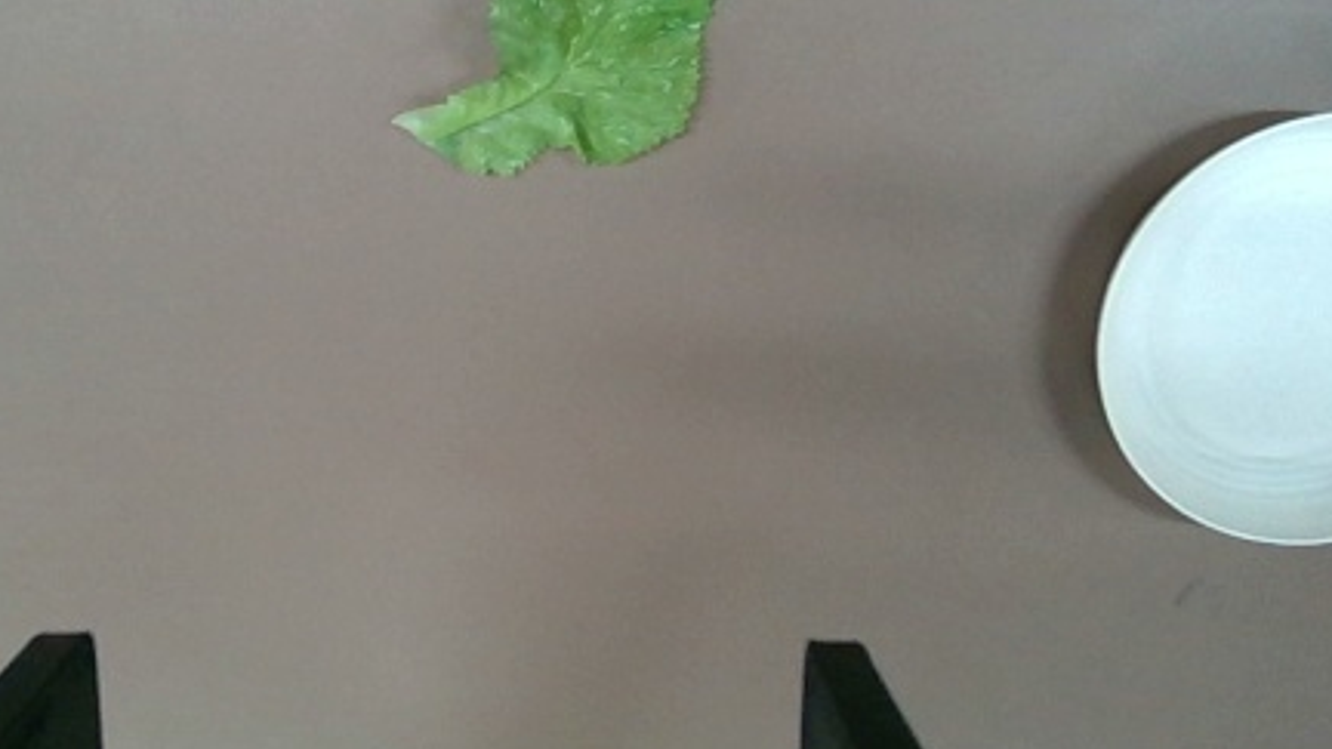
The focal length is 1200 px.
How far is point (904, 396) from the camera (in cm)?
63.7
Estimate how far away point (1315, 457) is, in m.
0.624
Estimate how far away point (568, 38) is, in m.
0.599
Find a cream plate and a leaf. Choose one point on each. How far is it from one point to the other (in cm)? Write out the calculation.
Cream plate: at (1299, 334), depth ≈ 61.0 cm
Leaf: at (599, 10), depth ≈ 59.5 cm
Gap in the image plane ≈ 39.7 cm
Depth gap = 61.0 - 59.5 = 1.5 cm
Straight-line distance = √(gap in the image plane² + depth gap²) = √(39.7² + 1.5²) = 39.7 cm
